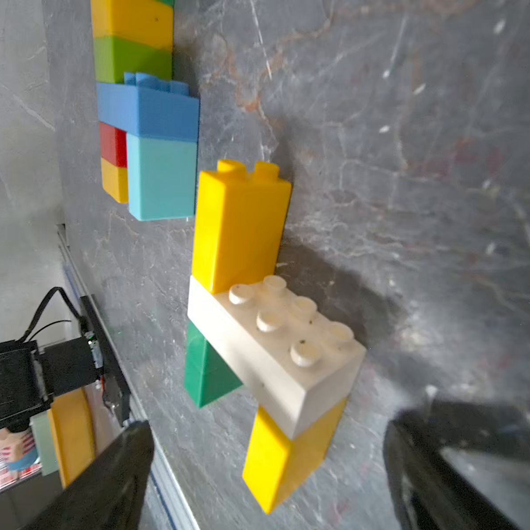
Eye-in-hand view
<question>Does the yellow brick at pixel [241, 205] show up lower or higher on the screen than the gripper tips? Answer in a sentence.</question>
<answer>In the photo, the yellow brick at pixel [241, 205] appears higher than the gripper tips.</answer>
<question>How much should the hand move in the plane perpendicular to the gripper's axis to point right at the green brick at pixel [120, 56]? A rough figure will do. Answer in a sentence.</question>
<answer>Adjust 8 centimetres to the left and 11 centimetres up.</answer>
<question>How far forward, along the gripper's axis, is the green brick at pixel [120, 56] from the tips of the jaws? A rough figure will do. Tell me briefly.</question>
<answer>Approximately 11 centimetres.</answer>
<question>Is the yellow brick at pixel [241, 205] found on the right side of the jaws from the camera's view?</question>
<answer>no</answer>
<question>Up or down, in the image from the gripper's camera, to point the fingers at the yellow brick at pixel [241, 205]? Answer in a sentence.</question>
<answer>Shift up, then it points at the yellow brick at pixel [241, 205].</answer>
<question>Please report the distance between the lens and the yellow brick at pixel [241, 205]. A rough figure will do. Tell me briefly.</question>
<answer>Roughly 10 centimetres from the viewpoint.</answer>
